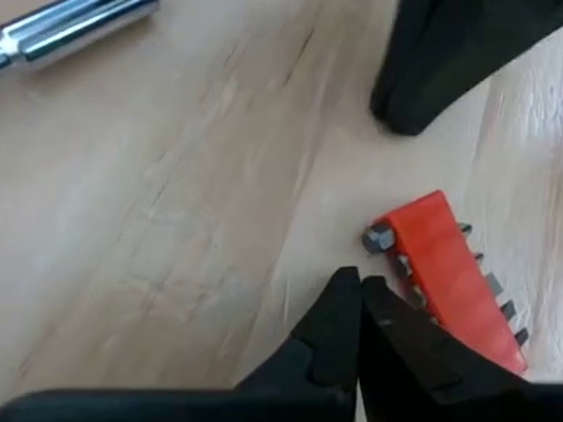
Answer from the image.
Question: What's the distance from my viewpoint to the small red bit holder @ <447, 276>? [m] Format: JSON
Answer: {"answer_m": 0.107}

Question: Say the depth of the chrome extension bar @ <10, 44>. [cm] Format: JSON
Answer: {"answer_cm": 8.7}

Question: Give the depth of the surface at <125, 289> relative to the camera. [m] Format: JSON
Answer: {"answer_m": 0.092}

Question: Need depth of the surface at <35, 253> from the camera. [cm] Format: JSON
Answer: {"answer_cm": 8.8}

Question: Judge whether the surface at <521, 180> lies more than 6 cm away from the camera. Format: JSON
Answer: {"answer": true}

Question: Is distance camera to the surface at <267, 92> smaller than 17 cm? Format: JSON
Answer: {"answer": true}

